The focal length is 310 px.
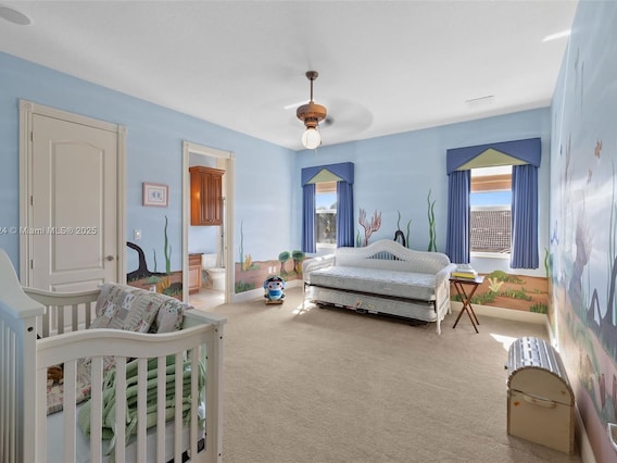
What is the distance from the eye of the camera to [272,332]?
348 cm

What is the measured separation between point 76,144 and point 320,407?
10.6 ft

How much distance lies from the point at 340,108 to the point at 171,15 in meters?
2.11

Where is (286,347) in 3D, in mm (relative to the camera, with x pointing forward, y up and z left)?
(3064, -1128, 219)

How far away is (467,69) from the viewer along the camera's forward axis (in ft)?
9.28

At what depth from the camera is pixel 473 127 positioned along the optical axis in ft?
13.8

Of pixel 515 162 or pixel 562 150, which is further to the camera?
pixel 515 162

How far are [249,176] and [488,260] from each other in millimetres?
3620

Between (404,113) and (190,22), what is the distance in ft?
8.82

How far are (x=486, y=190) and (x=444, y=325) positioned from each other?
73.1 inches

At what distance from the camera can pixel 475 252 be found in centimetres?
426

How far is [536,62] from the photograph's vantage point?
8.96 feet

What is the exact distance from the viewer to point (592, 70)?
1700mm

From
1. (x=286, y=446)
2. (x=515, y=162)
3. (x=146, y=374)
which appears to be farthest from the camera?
(x=515, y=162)

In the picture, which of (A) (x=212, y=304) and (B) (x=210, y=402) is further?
(A) (x=212, y=304)

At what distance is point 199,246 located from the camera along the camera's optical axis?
576cm

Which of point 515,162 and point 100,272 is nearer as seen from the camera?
point 100,272

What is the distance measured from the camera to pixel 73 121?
3004 mm

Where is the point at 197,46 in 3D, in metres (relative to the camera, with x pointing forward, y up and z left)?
(2.47, 1.46, 0.88)

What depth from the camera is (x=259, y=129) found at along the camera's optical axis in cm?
466

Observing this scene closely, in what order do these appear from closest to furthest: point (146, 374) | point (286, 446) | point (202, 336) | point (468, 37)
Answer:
point (146, 374)
point (202, 336)
point (286, 446)
point (468, 37)

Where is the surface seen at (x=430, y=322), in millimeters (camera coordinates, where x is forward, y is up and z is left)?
(3721, -1068, -1438)

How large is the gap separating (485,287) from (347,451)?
10.8 feet
